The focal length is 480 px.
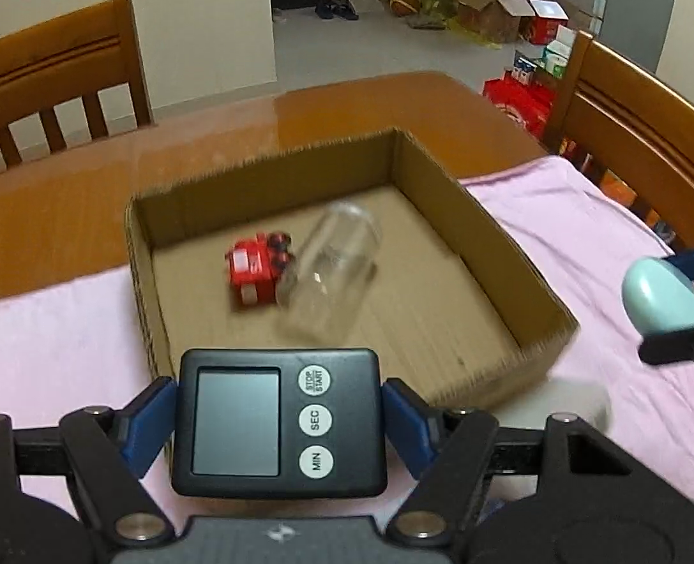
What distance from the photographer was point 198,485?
12.6 cm

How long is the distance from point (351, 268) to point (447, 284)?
0.087 m

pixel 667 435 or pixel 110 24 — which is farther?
pixel 110 24

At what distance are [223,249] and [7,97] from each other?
55.2 cm

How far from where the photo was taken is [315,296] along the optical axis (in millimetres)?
321

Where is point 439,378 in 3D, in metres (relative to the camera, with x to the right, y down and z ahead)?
(0.065, 0.066, 0.321)

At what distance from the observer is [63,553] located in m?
0.046

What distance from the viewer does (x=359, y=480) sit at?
13.2 cm

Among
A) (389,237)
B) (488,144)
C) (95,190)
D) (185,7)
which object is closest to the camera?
(389,237)

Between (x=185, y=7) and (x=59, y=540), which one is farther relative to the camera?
(x=185, y=7)

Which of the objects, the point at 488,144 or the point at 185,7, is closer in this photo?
the point at 488,144

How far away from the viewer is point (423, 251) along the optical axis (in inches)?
15.67

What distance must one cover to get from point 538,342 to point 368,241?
14.5cm

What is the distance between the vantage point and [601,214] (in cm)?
46.4

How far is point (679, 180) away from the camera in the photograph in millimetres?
482

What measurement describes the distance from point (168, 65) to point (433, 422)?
2133mm

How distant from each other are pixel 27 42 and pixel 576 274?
2.720ft

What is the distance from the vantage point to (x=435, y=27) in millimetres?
2974

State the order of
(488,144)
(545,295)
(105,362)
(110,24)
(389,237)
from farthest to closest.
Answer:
(110,24), (488,144), (389,237), (105,362), (545,295)

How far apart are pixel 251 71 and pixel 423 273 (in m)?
1.983

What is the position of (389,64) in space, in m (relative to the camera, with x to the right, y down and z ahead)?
(0.267, -1.208, 2.465)

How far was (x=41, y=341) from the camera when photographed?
0.329 metres

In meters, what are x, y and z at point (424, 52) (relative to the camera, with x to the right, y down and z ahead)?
(0.506, -1.373, 2.619)
